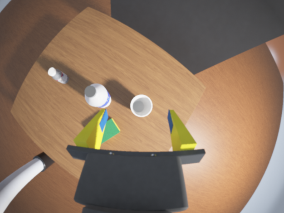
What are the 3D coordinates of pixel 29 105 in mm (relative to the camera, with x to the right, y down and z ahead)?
(-572, -6, 410)

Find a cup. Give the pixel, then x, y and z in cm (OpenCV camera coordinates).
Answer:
(141,105), at (-0.3, -0.3, 50.6)

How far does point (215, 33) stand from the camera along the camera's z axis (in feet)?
1.447

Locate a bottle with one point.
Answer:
[99, 96]

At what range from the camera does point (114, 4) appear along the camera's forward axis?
611mm

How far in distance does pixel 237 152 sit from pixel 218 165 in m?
0.512

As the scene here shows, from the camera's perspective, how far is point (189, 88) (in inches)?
21.89

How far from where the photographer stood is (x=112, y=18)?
19.67 inches

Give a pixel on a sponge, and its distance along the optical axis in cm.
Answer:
(110, 130), 44.6 cm

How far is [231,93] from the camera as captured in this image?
4.830ft

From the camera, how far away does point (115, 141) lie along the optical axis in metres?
0.486

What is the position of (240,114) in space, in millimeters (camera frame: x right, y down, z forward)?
(1652, 131, 1505)

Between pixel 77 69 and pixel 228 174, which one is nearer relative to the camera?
pixel 77 69

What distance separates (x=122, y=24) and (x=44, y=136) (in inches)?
26.88

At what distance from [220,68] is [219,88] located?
0.330m

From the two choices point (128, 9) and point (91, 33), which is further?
point (128, 9)

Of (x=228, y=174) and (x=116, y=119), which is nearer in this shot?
(x=116, y=119)

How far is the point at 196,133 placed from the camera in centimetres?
132.4

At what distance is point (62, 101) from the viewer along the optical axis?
449 mm

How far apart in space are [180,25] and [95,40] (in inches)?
18.34
